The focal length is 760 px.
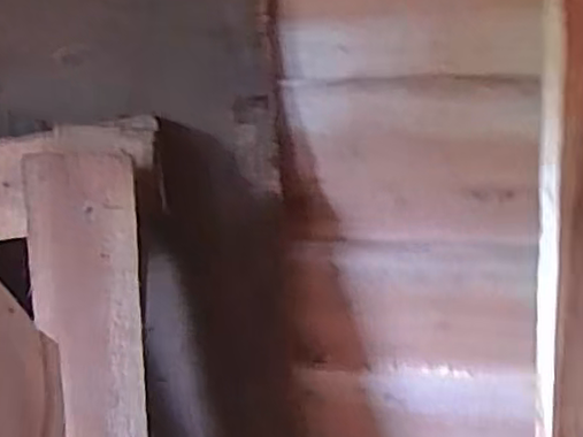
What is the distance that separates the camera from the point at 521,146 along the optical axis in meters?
0.757

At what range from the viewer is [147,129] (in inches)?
27.33

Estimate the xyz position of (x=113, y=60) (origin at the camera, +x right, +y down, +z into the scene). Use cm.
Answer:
(-16.2, -14.2, 69.4)

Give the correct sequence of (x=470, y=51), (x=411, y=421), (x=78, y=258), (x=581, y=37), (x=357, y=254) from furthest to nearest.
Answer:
(x=411, y=421) > (x=357, y=254) > (x=470, y=51) > (x=78, y=258) > (x=581, y=37)

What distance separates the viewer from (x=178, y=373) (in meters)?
0.833

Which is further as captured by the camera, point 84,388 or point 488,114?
point 488,114

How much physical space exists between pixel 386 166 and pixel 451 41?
0.434 ft

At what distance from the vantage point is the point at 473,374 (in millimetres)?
890

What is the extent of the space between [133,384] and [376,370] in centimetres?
33.3

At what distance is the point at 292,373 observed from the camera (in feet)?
3.005

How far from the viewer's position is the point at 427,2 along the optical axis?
2.325ft

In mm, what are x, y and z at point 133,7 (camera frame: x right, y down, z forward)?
(-138, -183, 677)

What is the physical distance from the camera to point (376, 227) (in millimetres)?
820

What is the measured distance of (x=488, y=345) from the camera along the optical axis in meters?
0.865

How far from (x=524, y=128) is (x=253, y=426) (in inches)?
18.62

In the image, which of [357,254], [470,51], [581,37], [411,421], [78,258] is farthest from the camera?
[411,421]

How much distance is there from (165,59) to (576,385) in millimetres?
443

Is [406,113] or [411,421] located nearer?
[406,113]

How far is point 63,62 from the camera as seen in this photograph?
69.2 cm

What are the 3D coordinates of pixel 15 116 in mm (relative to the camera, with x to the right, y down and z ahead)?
(-259, -96, 706)

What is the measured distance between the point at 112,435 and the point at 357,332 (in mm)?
322

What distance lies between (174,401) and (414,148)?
0.386 m

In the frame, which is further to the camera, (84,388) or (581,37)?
(84,388)
